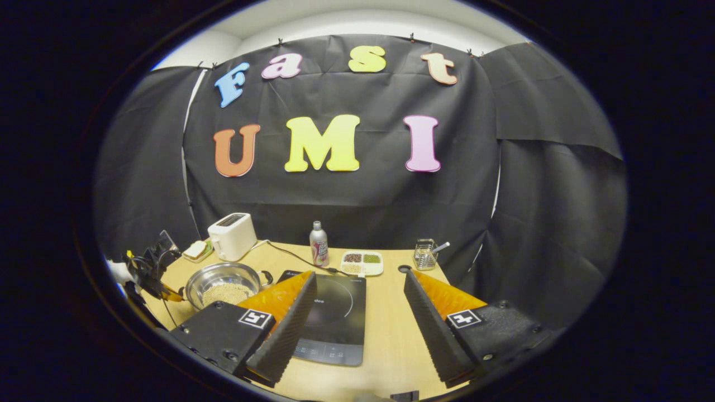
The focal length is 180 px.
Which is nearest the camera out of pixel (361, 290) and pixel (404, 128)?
pixel (361, 290)

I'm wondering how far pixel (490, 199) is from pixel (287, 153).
1083 mm

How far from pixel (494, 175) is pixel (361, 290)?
891 mm

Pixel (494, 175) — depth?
745 mm

